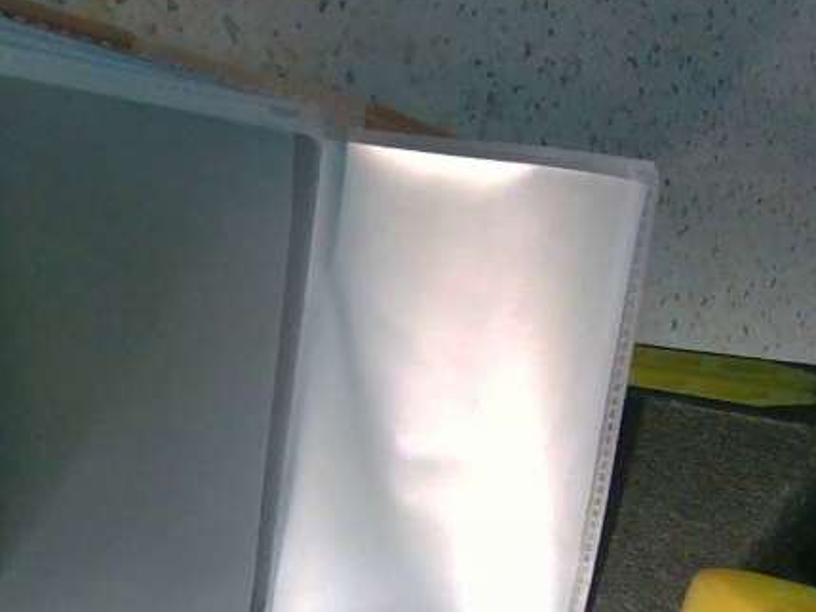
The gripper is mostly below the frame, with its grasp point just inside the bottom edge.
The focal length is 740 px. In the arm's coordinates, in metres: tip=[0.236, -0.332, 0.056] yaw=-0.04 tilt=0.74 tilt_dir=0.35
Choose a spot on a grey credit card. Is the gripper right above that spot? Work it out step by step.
Grey credit card: pixel (116, 398)
Going straight down, the gripper lands at: (195, 527)
Offset right in the image ≈ -0.012 m
Offset up in the image ≈ 0.024 m
Image right, in the arm's axes = (cos(yaw), sin(yaw)) = (cos(-0.04), sin(-0.04)) = (0.999, -0.040)
Image up, in the arm's axes = (-sin(yaw), cos(yaw)) = (0.040, 0.999)
Move = offset right * image right + offset up * image up = -0.012 * (0.999, -0.040) + 0.024 * (0.040, 0.999) = (-0.011, 0.024) m
New position = tip + move = (0.236, -0.332) + (-0.011, 0.024) = (0.225, -0.308) m
Length of the move = sqrt((-0.011)^2 + 0.024^2) = 0.026 m
Lined up (within 0.02 m)? 0.026 >= 0.02, so no
